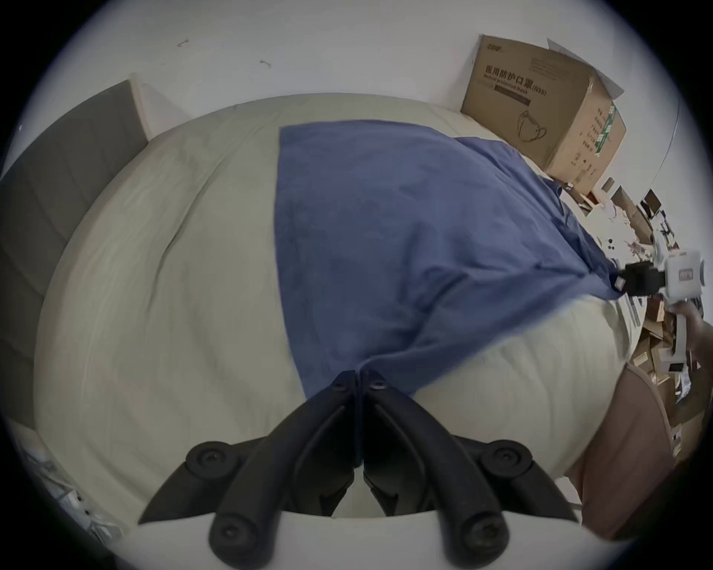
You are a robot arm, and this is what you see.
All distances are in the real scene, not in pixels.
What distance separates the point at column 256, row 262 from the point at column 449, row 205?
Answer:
approx. 8.5 inches
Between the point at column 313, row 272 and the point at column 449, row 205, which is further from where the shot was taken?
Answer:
the point at column 449, row 205
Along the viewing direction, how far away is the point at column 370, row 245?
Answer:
approx. 7.3 inches
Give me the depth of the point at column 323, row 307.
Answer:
approx. 6.0 inches
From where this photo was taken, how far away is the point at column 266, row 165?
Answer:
approx. 9.6 inches
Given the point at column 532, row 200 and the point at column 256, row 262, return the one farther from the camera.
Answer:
the point at column 532, row 200
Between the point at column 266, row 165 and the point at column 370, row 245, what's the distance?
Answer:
approx. 7.7 inches
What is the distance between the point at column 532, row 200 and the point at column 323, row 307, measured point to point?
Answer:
approx. 16.4 inches
